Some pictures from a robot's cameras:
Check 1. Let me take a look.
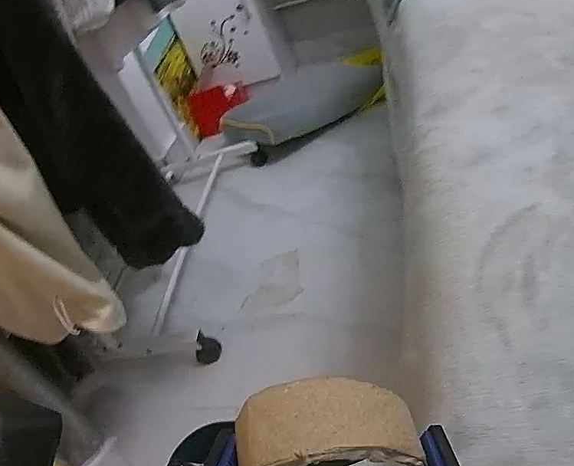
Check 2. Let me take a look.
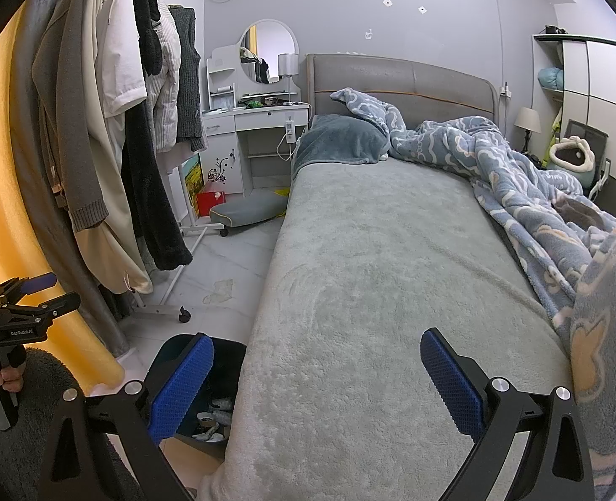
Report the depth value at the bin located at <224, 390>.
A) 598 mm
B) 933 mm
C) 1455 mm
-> A
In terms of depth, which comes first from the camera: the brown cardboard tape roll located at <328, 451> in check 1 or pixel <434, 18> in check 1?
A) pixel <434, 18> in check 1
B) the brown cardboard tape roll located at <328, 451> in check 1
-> B
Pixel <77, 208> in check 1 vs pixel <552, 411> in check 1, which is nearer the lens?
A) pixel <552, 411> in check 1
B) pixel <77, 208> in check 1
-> A
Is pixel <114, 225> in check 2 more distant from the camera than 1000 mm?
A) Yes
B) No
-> B
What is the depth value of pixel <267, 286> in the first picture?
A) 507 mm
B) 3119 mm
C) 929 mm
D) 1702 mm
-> C
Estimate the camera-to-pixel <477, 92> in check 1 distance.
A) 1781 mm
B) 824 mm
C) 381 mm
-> C
